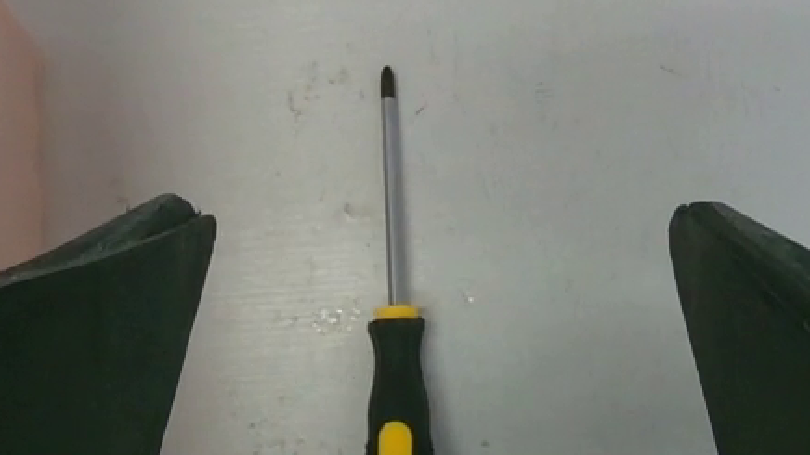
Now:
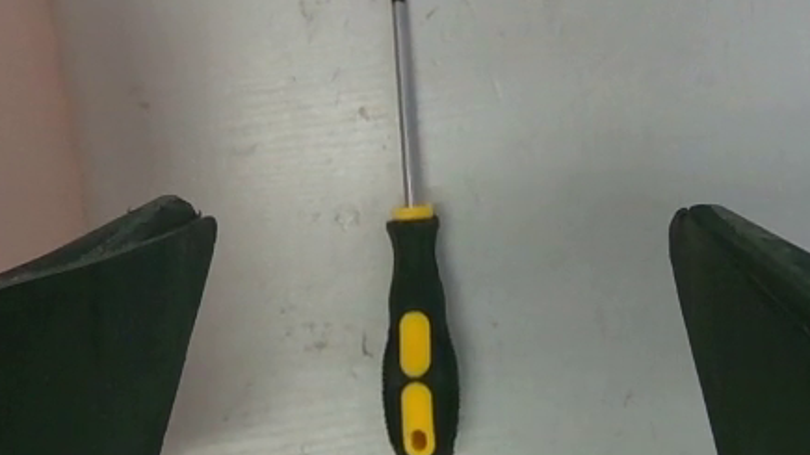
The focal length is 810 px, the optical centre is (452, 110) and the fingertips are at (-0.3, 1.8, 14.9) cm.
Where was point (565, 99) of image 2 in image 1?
[559, 198]
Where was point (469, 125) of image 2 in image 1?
[457, 223]
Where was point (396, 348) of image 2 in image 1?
out of view
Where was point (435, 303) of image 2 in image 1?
[419, 414]
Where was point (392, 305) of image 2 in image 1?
[372, 415]
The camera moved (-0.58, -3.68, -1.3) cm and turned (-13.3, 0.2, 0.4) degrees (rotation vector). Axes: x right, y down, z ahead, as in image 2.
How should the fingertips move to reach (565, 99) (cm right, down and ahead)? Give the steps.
Same point in image 1: (559, 198)
Lens distortion: small
Without the rotation = (559, 198) rotated by (13.3, -0.2, -0.4) degrees = (556, 8)
Shift in y = 8 - 99 = -91 px
Pixels from centre = 8 - 110 = -102 px
Depth = (focal length * move down - pixels from centre * move ahead) / shift = (810 * (-3.68) - (-102) * (-1.3)) / (-91) = (-2980.8 - 132.6) / (-91) = -3113.4 / (-91) = 34.2 cm
Right of the camera = (x - centre x) * depth / focal length = (565 - 452) * 34.2 / 810 = 4.8 cm
Down from the camera = (y - centre y) * depth / focal length = (99 - 110) * 34.2 / 810 = -0.5 cm
Offset = (right, down, depth) - fingertips = (4.8, -0.5, 34.2) - (-0.3, 1.8, 14.9) = (5.1, -2.3, 19.3) cm
Between the fingers? no
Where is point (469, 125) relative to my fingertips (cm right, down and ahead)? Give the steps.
Same point in image 1: (457, 223)
Lens distortion: small
Without the rotation = (457, 223) rotated by (13.3, -0.2, -0.4) degrees = (454, 34)
Shift in y = 34 - 125 = -91 px
Pixels from centre = 34 - 110 = -76 px
Depth = (focal length * move down - pixels from centre * move ahead) / shift = (810 * (-3.68) - (-76) * (-1.3)) / (-91) = (-2980.8 - 98.8) / (-91) = -3079.6 / (-91) = 33.8 cm
Right of the camera = (x - centre x) * depth / focal length = (469 - 452) * 33.8 / 810 = 0.7 cm
Down from the camera = (y - centre y) * depth / focal length = (125 - 110) * 33.8 / 810 = 0.6 cm
Offset = (right, down, depth) - fingertips = (0.7, 0.6, 33.8) - (-0.3, 1.8, 14.9) = (1.0, -1.2, 18.9) cm
Between the fingers? no
